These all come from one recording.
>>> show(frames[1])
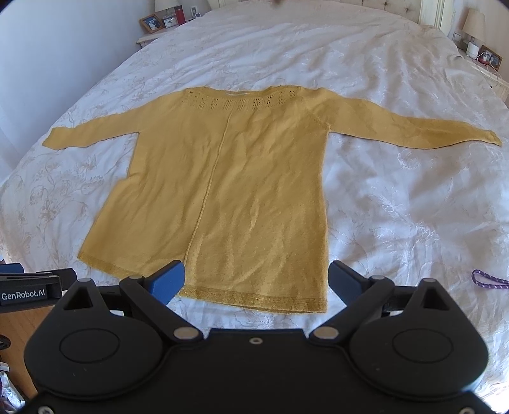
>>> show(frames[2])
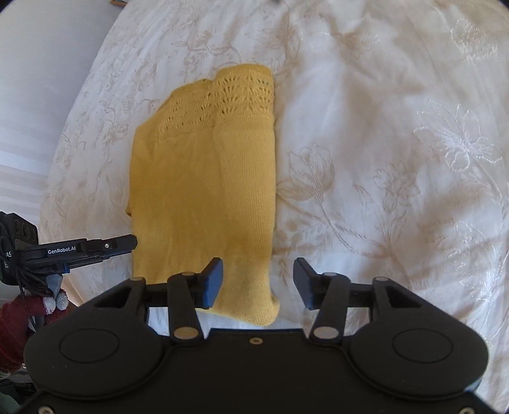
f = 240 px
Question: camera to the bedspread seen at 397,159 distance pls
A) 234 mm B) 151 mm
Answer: B) 151 mm

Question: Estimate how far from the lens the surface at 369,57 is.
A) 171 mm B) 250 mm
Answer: A) 171 mm

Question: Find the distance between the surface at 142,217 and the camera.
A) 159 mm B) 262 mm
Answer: B) 262 mm

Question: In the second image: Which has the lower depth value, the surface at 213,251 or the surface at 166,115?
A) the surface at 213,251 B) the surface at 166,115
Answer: A) the surface at 213,251

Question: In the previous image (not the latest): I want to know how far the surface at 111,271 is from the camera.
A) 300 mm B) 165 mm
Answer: A) 300 mm

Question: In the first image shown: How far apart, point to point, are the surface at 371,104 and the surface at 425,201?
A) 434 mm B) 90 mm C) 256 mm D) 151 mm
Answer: C) 256 mm

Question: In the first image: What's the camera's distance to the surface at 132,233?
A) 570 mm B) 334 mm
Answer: B) 334 mm

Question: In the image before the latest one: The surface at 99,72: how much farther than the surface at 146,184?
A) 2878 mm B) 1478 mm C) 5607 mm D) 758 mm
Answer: D) 758 mm

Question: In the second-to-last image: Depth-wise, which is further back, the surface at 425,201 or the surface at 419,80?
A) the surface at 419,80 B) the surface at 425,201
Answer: A) the surface at 419,80

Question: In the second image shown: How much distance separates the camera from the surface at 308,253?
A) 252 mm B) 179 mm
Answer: B) 179 mm

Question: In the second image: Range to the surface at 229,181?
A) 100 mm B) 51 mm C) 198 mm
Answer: C) 198 mm

